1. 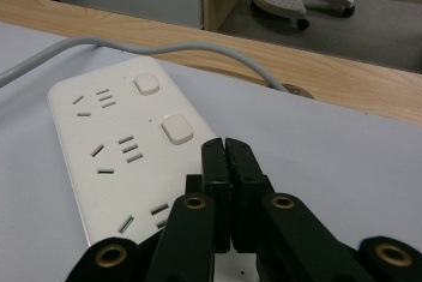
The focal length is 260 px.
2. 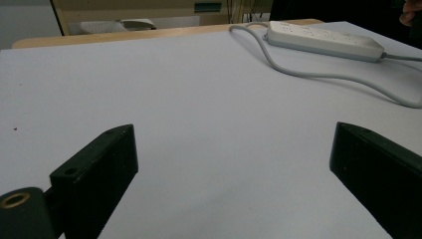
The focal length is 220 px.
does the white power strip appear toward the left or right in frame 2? right
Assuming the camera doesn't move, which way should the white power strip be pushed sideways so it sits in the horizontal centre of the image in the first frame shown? right
